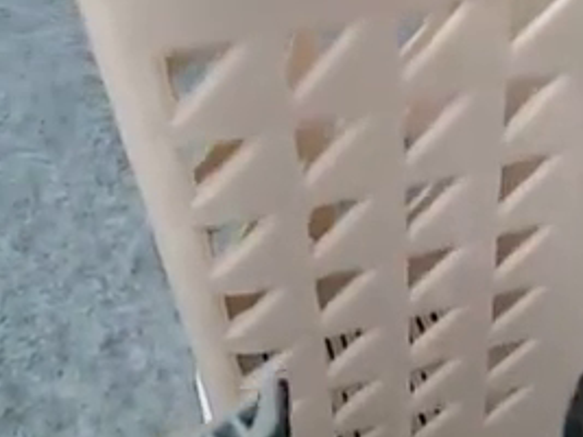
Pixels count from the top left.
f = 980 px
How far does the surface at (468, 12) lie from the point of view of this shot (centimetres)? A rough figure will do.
13 centimetres
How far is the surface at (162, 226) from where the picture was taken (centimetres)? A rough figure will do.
15 centimetres
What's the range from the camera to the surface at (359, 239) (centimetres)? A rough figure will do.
16 centimetres
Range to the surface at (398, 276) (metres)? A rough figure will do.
0.17 metres
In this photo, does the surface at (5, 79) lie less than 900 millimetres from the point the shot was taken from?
yes
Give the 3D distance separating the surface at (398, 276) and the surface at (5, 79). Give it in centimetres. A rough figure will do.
25 centimetres
